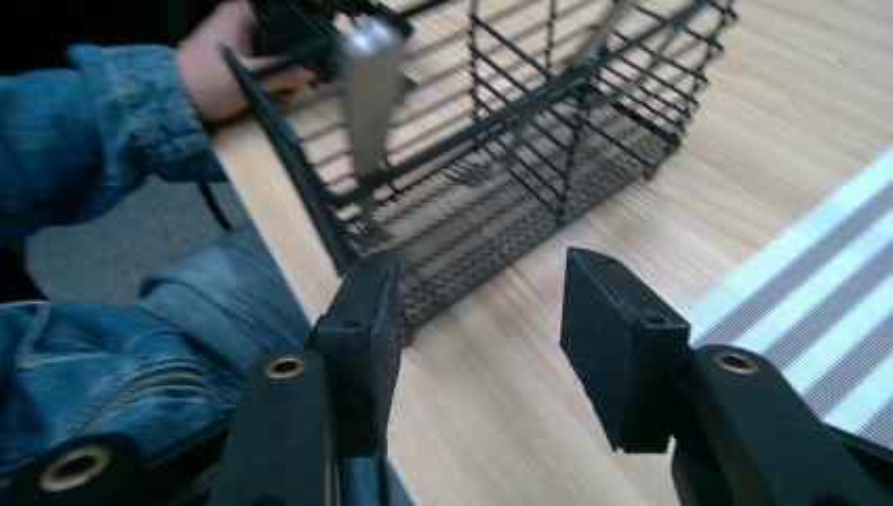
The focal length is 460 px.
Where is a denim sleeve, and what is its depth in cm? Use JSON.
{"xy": [100, 127], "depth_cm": 31.6}
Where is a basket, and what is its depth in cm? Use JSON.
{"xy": [491, 163], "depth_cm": 31.1}
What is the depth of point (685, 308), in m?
0.237
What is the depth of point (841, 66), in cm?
33.1
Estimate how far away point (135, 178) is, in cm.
34.7
